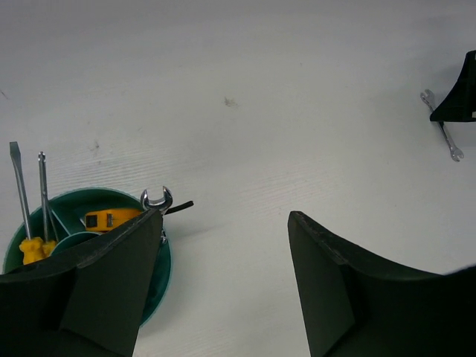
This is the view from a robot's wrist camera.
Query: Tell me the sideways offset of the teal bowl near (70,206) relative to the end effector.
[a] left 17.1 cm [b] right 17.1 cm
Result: a
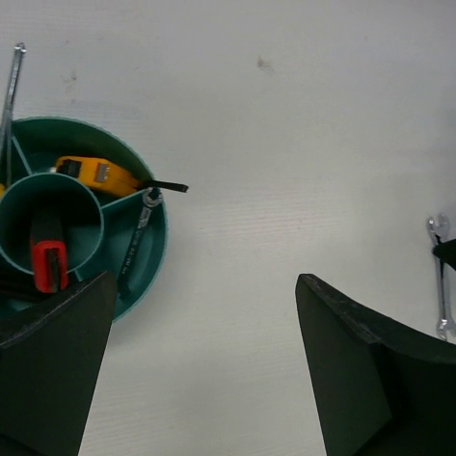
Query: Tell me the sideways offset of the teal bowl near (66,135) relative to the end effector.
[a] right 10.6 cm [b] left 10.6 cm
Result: b
